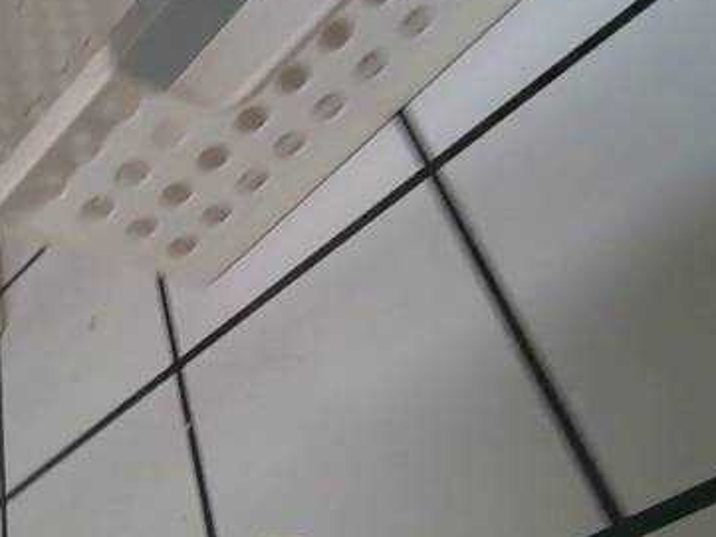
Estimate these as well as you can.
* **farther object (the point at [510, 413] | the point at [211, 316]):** the point at [211, 316]
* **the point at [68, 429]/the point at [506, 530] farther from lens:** the point at [68, 429]
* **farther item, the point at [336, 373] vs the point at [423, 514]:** the point at [336, 373]
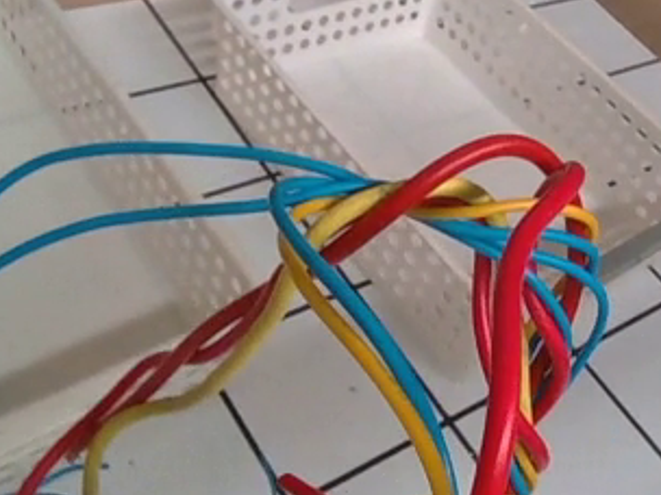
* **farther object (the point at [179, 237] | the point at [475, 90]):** the point at [475, 90]
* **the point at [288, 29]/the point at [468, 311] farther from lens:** the point at [288, 29]
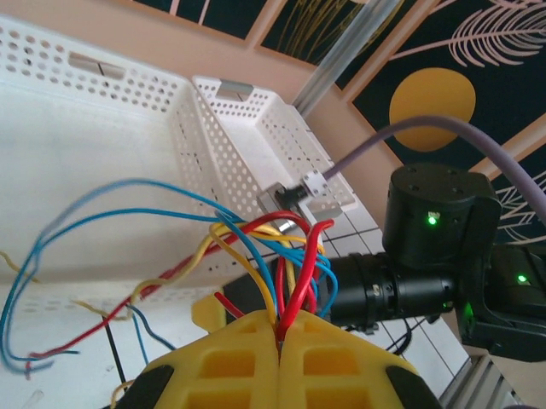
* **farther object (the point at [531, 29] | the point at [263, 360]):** the point at [531, 29]
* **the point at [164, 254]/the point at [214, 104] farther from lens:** the point at [214, 104]
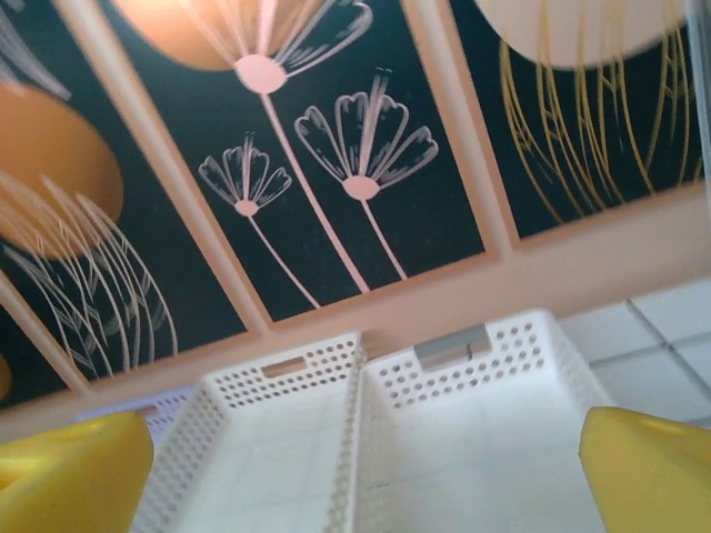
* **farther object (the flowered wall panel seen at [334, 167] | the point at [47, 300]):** the point at [47, 300]
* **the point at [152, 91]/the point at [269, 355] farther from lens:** the point at [269, 355]
